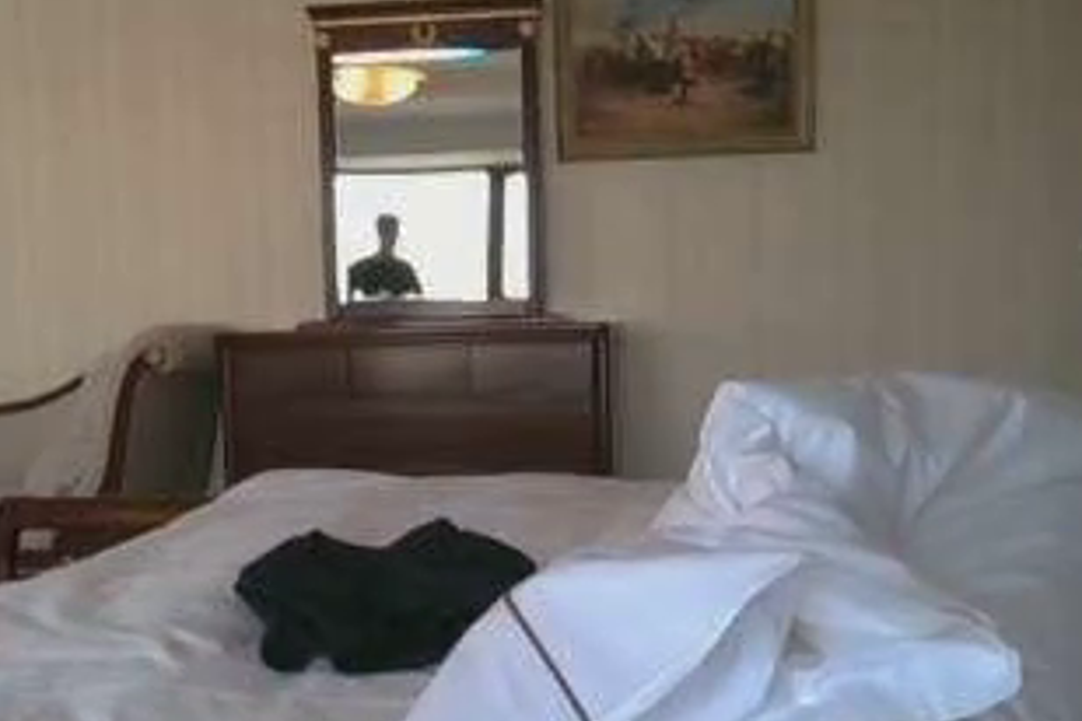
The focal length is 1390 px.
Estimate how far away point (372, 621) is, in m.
1.19
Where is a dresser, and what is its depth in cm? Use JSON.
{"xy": [428, 397], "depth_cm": 391.1}
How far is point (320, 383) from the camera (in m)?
3.94
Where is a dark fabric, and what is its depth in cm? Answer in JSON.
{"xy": [383, 610], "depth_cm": 122.8}
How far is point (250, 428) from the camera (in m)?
3.97
